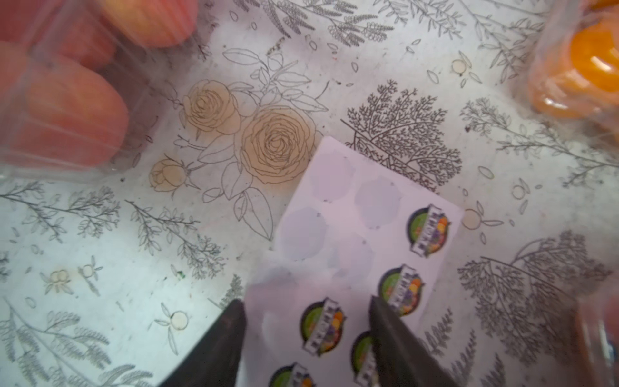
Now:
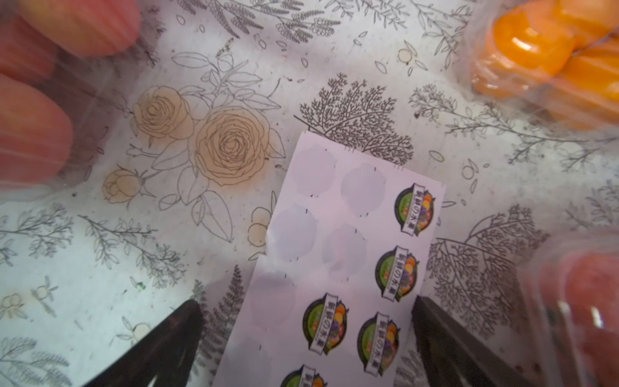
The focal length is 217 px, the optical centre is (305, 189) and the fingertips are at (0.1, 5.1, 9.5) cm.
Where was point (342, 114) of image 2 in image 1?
[390, 121]
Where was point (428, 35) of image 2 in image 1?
[484, 47]
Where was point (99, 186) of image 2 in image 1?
[147, 174]
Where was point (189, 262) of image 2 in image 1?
[228, 256]
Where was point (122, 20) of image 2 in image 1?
[184, 14]
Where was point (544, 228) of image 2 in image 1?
[597, 258]
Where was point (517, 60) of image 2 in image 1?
[594, 80]
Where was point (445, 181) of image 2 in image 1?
[492, 199]
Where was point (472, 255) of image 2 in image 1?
[517, 278]
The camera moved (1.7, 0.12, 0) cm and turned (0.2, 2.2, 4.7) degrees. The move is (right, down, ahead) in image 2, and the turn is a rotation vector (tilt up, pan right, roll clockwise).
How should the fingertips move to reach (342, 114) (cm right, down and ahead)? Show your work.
In image 1: (390, 121)
Lens distortion: small
With the camera's turn undone = (390, 121) rotated by (-0.2, -2.2, -4.7) degrees = (375, 116)
Disparity in x = 375 - 342 = 33 px
Pixels from centre = 375 - 305 = 70 px
Depth = (focal length · move right - pixels from centre · move ahead) / disparity = (217 · 1.7 - 70 · 0) / 33 = (368.9 - 0) / 33 = 368.9 / 33 = 11.2 cm
Right of the camera ≈ 1.9 cm
Down from the camera ≈ -3.6 cm
Offset = (right, down, depth) - fingertips = (1.9, -3.6, 11.2) - (0.1, 5.1, 9.5) = (1.8, -8.7, 1.7) cm
Between the fingers? no
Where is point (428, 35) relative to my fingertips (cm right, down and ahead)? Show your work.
In image 1: (484, 47)
Lens distortion: small
With the camera's turn undone = (484, 47) rotated by (-0.2, -2.2, -4.7) degrees = (458, 39)
Disparity in x = 458 - 428 = 30 px
Pixels from centre = 458 - 305 = 153 px
Depth = (focal length · move right - pixels from centre · move ahead) / disparity = (217 · 1.7 - 153 · 0) / 30 = (368.9 - 0) / 30 = 368.9 / 30 = 12.3 cm
Right of the camera ≈ 7.0 cm
Down from the camera ≈ -8.1 cm
Offset = (right, down, depth) - fingertips = (7.0, -8.1, 12.3) - (0.1, 5.1, 9.5) = (6.9, -13.2, 2.8) cm
Between the fingers? no
